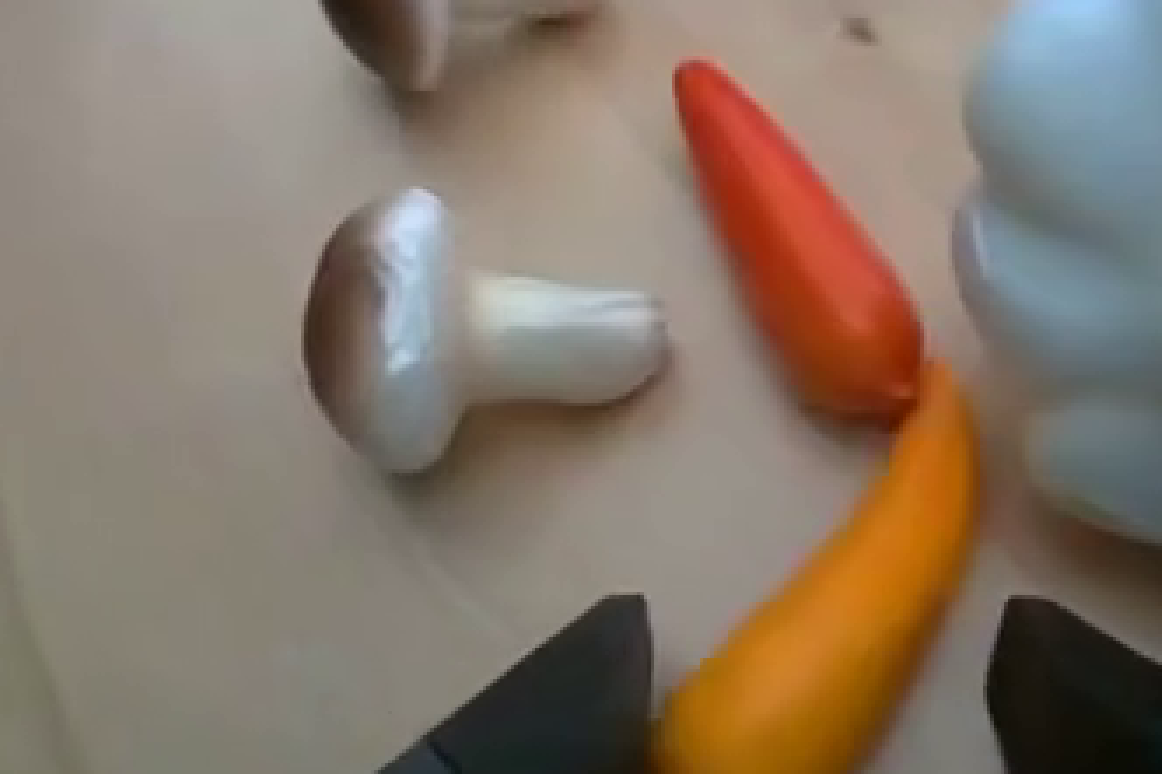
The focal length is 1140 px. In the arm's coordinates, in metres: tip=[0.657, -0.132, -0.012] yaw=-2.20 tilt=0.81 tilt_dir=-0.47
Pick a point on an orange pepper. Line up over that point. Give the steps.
Orange pepper: at (827, 632)
Going straight down, the gripper lands at: (841, 647)
Gap right in the picture ≈ 0.000 m
Gap up in the picture ≈ -0.005 m
Picture right, in the arm's axes = (cos(yaw), sin(yaw)) = (cos(-2.20), sin(-2.20)) = (-0.589, -0.808)
Picture up, in the arm's axes = (-sin(yaw), cos(yaw)) = (0.808, -0.589)
Move = gap right · picture right + gap up · picture up = 0.000 · (-0.589, -0.808) + (-0.005) · (0.808, -0.589) = (-0.004, 0.003) m
New position = tip + move = (0.657, -0.132) + (-0.004, 0.003) = (0.653, -0.129) m
Distance to move = √((-0.004)² + 0.003²) = 0.005 m
Lined up to begin with (within 0.02 m)? 0.005 < 0.02, so yes
